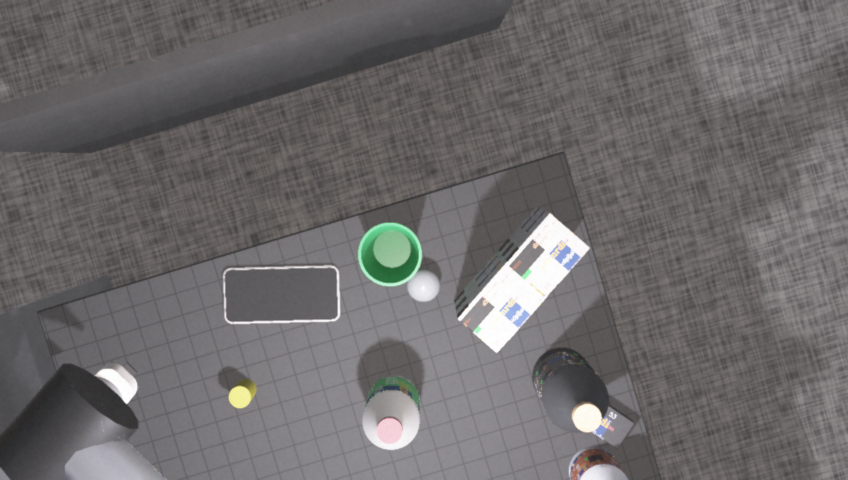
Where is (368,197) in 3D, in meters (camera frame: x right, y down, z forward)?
(-0.095, -0.073, 2.497)

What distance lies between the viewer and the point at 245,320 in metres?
1.86

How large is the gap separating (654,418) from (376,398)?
92.1cm

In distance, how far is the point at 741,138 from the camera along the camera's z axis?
2.49 m

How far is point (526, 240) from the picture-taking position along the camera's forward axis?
1649 millimetres

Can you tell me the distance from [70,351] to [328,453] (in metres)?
0.36

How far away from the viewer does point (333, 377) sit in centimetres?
187.5

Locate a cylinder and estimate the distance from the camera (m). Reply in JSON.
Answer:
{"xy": [242, 393], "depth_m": 1.813}

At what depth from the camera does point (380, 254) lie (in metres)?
1.86

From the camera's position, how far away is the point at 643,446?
1.88 metres

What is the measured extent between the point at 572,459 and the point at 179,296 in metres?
0.55

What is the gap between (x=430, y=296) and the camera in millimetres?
1833

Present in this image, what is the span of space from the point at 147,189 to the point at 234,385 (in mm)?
717

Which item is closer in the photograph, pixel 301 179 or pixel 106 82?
pixel 106 82

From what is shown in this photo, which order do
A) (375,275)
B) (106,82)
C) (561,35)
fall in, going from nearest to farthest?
(106,82)
(375,275)
(561,35)

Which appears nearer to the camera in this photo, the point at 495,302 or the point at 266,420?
the point at 495,302

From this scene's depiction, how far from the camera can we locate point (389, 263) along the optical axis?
186.3cm

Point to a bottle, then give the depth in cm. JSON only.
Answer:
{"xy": [392, 412], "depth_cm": 169.6}

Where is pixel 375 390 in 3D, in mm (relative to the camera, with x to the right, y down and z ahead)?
(-60, 186, 1791)
